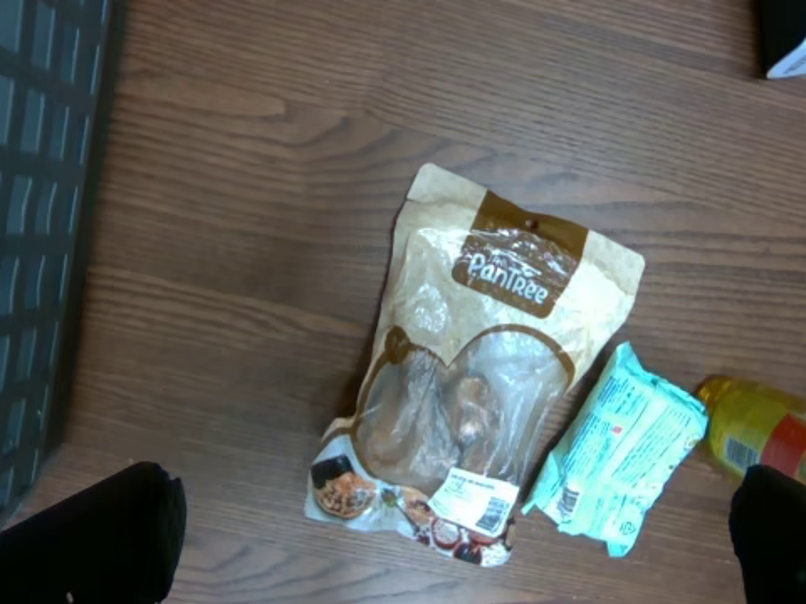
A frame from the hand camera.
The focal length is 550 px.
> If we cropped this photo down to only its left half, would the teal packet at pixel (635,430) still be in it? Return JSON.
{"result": "no"}
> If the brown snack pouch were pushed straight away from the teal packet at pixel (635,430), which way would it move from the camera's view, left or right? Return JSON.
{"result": "left"}
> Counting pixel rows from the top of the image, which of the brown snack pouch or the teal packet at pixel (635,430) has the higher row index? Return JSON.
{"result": "the teal packet"}
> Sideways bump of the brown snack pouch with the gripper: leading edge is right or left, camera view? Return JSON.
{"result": "right"}
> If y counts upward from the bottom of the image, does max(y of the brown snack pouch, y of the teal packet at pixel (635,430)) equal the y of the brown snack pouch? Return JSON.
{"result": "yes"}
